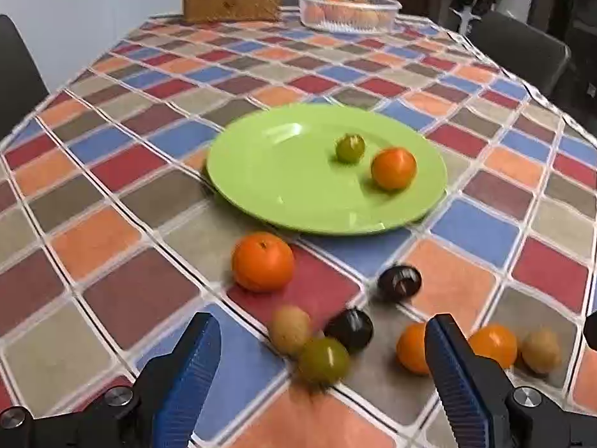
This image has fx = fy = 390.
Tell me whether the tangerine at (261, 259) is left or right of the tan round fruit at (541, 349) in the image.

Left.

Going by the photo, to move the green plate at (271, 162) to where the tan round fruit at (541, 349) is, would you go right or left?

Right.

Is the width of the tangerine too great for fingers that open to 16 millimetres? Reply YES or NO.

YES.

